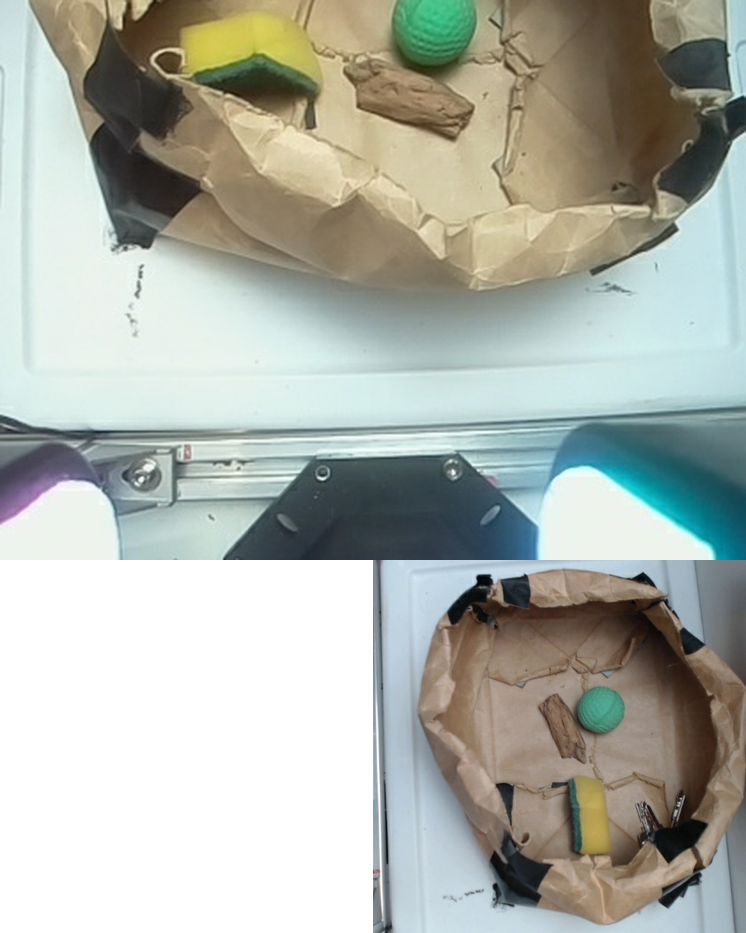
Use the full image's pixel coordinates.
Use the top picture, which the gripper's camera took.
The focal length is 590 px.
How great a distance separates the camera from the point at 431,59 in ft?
0.94

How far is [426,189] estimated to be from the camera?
300mm

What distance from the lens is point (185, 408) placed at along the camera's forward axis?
284 mm

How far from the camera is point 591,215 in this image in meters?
0.19

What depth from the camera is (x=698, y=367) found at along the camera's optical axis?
0.991 ft

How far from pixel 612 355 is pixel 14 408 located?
0.30 m

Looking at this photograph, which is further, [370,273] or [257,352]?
[257,352]

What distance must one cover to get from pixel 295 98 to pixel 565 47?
5.67 inches

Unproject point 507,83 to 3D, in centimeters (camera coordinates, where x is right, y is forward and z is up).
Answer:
(7.0, 30.7, 10.1)

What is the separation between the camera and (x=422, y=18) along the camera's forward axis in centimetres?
27.3

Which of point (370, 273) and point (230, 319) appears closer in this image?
point (370, 273)

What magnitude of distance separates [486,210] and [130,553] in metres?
0.25

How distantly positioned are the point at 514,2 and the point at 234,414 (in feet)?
0.84

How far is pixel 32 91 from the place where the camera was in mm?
289

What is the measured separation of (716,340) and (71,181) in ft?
1.12

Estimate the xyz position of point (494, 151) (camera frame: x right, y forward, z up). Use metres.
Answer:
(0.063, 0.304, 0.066)

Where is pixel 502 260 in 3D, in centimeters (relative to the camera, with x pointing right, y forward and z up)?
(4.1, 19.2, 0.7)

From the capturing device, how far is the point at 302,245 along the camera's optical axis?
0.20m

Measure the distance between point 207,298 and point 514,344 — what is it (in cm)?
15.4

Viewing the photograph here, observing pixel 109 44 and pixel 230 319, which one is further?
pixel 230 319

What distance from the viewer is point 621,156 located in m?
0.30
